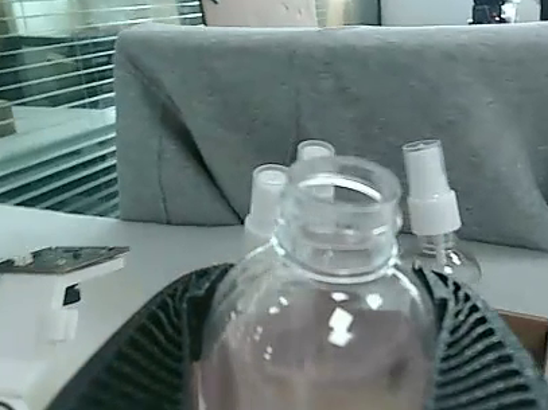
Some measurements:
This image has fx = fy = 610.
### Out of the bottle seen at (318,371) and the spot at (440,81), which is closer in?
The bottle seen at (318,371).

